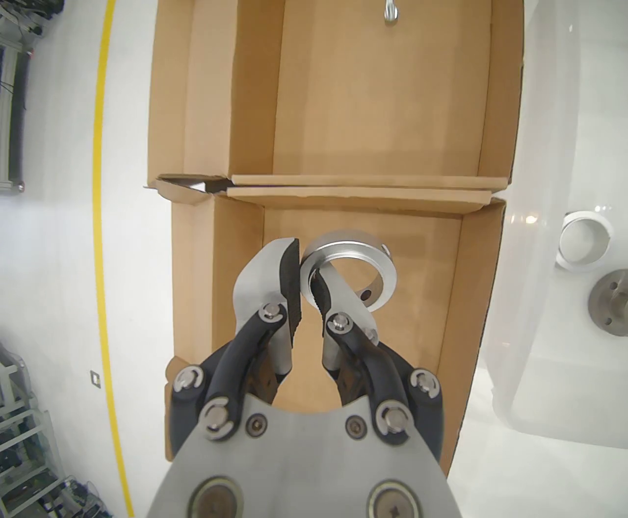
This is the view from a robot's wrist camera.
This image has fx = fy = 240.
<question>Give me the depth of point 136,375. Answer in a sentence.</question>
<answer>It's roughly 150.5 cm from the lens.</answer>
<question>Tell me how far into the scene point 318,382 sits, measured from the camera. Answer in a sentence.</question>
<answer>It's roughly 27.5 cm from the lens.</answer>
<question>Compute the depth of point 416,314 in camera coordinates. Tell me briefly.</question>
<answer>22.8 cm or so.</answer>
